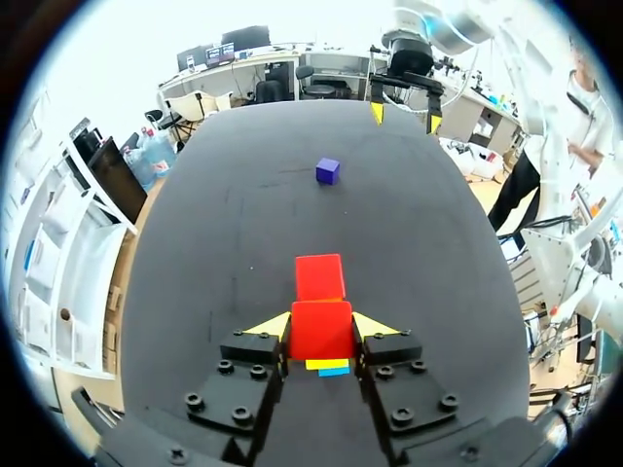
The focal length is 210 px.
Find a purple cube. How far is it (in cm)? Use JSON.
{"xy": [327, 169], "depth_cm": 31.6}
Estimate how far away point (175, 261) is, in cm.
25.6
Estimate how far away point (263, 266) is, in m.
0.26
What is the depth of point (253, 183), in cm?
34.1
